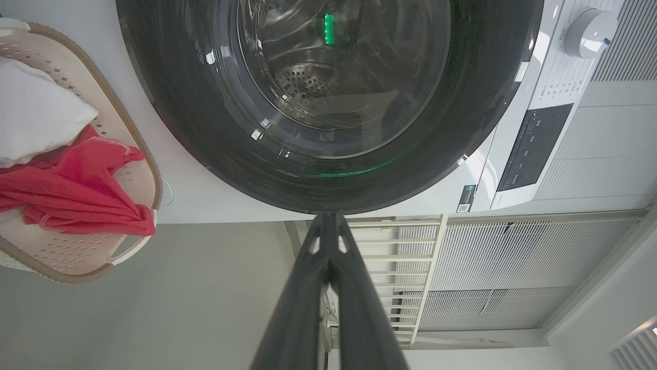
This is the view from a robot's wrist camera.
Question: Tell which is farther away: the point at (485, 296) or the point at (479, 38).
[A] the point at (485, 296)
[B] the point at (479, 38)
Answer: [A]

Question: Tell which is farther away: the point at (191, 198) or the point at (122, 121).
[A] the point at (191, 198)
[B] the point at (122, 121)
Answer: [A]

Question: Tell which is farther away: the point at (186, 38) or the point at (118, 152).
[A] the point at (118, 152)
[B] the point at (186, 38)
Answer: [A]

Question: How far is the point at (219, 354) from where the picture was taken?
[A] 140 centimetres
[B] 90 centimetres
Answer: [B]

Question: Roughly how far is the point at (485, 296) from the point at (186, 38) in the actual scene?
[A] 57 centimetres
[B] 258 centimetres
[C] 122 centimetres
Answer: [B]

